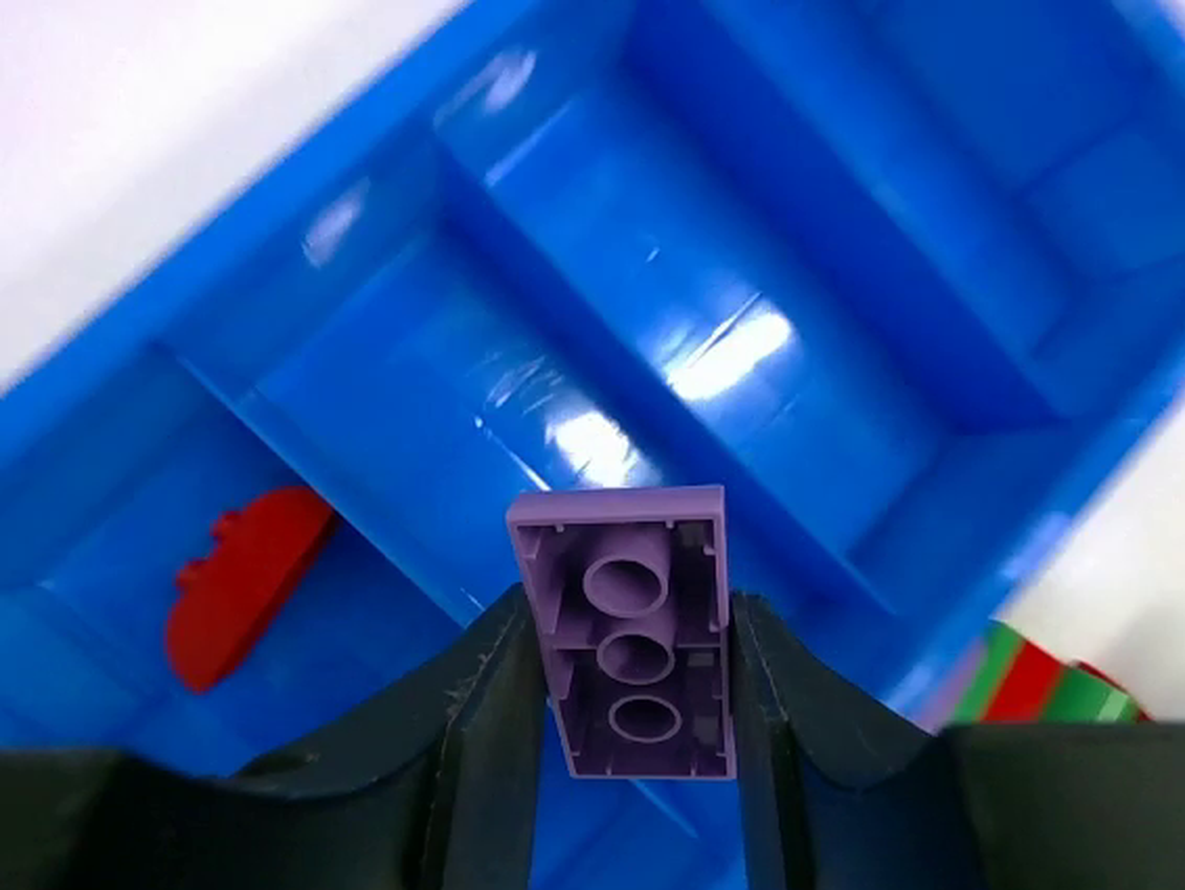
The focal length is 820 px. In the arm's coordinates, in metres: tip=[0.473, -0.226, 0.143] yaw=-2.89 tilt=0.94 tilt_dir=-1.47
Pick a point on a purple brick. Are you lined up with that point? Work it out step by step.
Purple brick: at (620, 564)
Going straight down, the gripper lands at: (640, 605)
Error right in the picture ≈ -0.006 m
Error up in the picture ≈ 0.008 m
Picture right, in the arm's axes = (cos(yaw), sin(yaw)) = (cos(-2.89), sin(-2.89)) = (-0.969, -0.249)
Picture up, in the arm's axes = (-sin(yaw), cos(yaw)) = (0.249, -0.969)
Move = error right · picture right + error up · picture up = -0.006 · (-0.969, -0.249) + 0.008 · (0.249, -0.969) = (0.008, -0.006) m
Goal = tip + move = (0.473, -0.226) + (0.008, -0.006) = (0.481, -0.232) m
Length of the move = √(0.008² + (-0.006)²) = 0.010 m
Lined up (within 0.02 m)? 0.010 < 0.02, so yes
